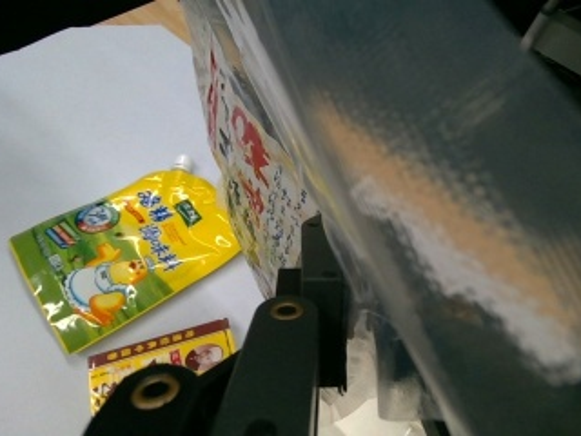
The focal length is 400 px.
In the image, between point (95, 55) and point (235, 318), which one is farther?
point (95, 55)

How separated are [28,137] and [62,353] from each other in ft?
0.890

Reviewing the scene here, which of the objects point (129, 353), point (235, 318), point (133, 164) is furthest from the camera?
point (133, 164)

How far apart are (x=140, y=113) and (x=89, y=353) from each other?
0.302 m

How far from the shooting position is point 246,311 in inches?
15.59

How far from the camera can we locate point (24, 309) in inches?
15.02

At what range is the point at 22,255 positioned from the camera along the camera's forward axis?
39.1 cm

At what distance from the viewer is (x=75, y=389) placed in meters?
0.350

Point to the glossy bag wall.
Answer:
(474, 209)

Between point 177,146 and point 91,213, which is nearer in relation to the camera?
point 91,213

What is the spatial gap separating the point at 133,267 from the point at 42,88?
308 millimetres

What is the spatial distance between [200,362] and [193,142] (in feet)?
0.900

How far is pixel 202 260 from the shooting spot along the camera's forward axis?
0.408 meters

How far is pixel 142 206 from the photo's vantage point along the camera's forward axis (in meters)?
0.434

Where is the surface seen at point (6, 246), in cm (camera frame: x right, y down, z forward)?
(-28.6, 2.8, 41.2)

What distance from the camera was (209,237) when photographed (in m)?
0.425

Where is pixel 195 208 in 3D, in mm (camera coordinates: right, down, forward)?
(-104, -11, 443)

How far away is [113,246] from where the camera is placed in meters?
0.397
